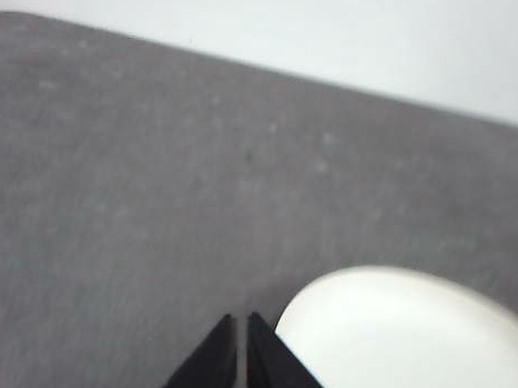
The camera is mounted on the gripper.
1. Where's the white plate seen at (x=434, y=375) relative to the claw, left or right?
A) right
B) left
A)
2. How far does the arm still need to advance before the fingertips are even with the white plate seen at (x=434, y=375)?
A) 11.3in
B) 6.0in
B)
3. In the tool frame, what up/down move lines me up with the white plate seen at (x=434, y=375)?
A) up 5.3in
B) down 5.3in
B)
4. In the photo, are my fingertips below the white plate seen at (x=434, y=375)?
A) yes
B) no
B)
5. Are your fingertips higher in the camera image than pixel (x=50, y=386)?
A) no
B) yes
B)
